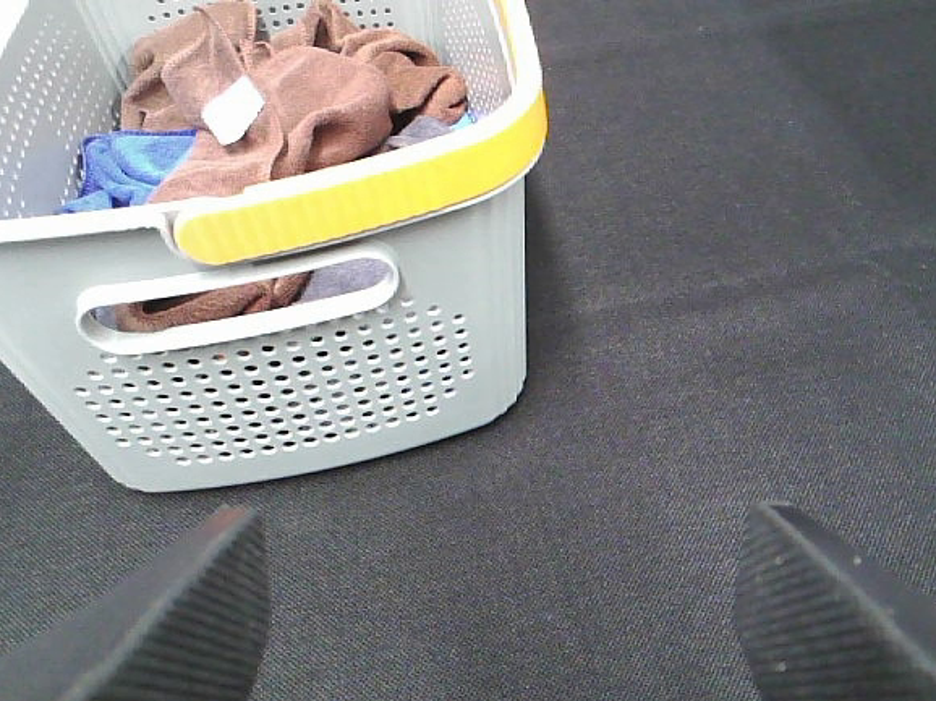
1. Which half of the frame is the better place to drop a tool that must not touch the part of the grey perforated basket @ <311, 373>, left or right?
Right.
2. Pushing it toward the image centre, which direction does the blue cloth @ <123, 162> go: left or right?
Right.
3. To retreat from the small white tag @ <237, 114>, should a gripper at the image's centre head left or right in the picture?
Right.
